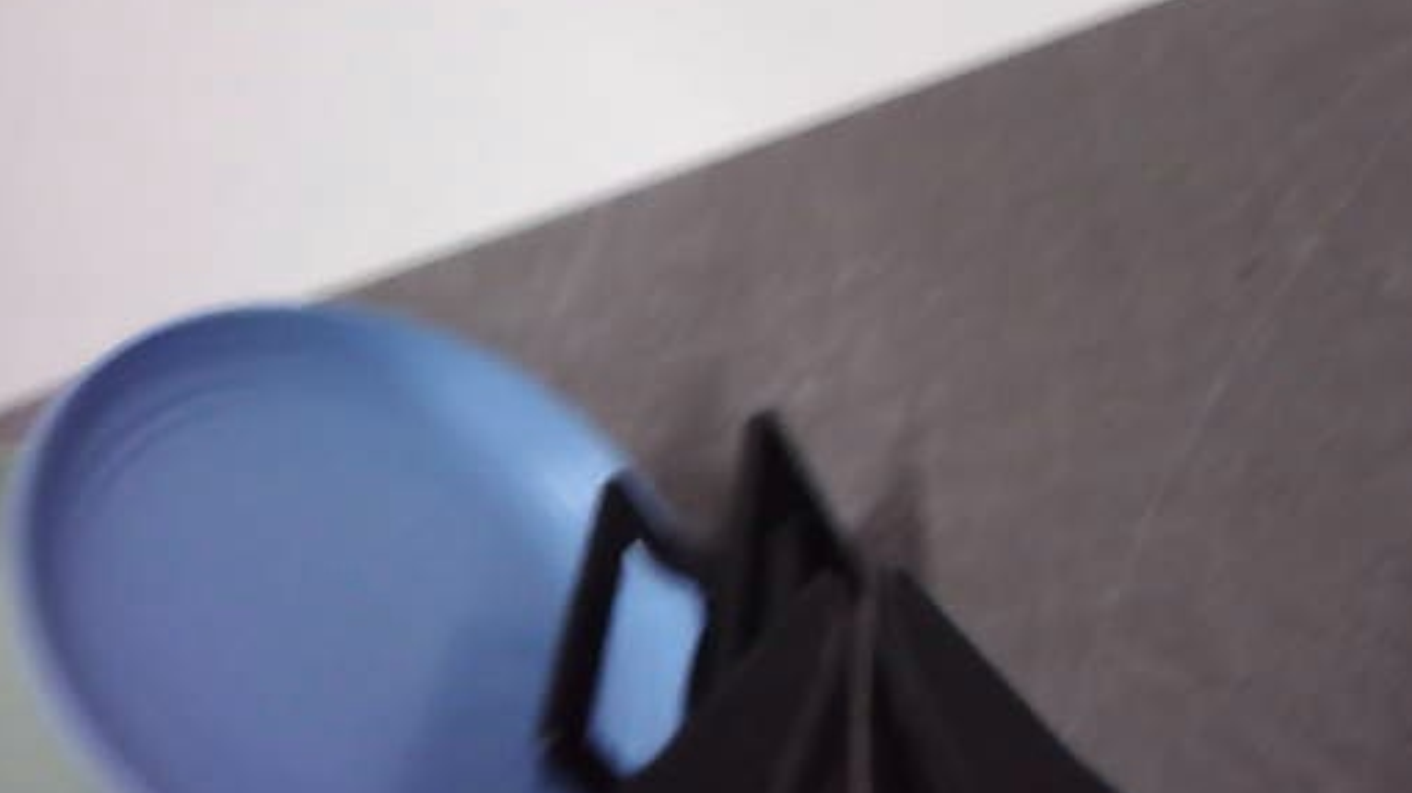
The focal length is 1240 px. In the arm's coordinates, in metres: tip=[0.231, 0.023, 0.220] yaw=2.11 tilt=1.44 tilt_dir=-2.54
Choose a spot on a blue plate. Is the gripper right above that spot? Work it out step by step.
Blue plate: pixel (310, 609)
Going straight down, the gripper lands: below the image
Offset right in the image ≈ -0.202 m
Offset up in the image ≈ 0.167 m
Image right, in the arm's axes = (cos(yaw), sin(yaw)) = (cos(2.11), sin(2.11)) = (-0.513, 0.858)
Image up, in the arm's axes = (-sin(yaw), cos(yaw)) = (-0.858, -0.513)
Move = offset right * image right + offset up * image up = -0.202 * (-0.513, 0.858) + 0.167 * (-0.858, -0.513) = (-0.040, -0.259) m
Goal = tip + move = (0.231, 0.023) + (-0.040, -0.259) = (0.191, -0.236) m
Length of the move = sqrt((-0.040)^2 + (-0.259)^2) = 0.262 m
Lined up (within 0.02 m)? 0.262 >= 0.02, so no
